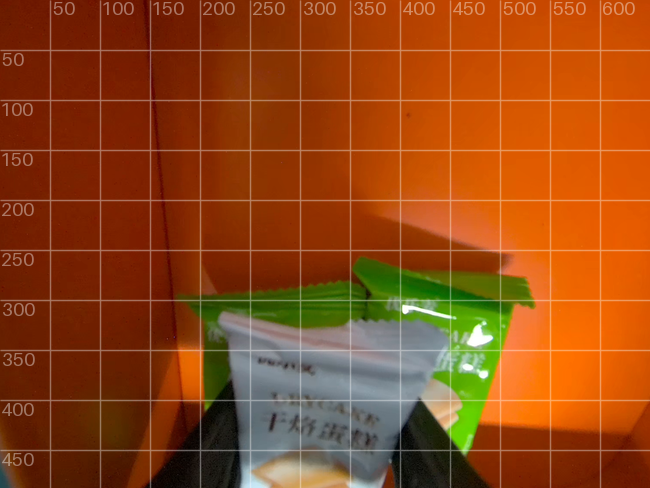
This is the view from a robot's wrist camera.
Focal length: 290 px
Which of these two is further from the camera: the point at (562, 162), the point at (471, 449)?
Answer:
the point at (471, 449)
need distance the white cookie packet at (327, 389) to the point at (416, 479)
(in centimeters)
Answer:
3.4 cm
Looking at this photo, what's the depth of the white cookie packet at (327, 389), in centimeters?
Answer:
6.6 cm
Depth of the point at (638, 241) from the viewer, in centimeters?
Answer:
9.3 cm
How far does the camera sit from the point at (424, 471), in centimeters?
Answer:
6.9 cm
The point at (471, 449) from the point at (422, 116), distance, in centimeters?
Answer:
12.7 cm
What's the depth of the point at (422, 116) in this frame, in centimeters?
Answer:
8.0 cm
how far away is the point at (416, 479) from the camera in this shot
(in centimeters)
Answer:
7.3 cm
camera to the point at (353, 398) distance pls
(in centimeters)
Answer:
6.7 cm
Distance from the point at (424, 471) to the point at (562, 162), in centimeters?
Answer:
8.6 cm
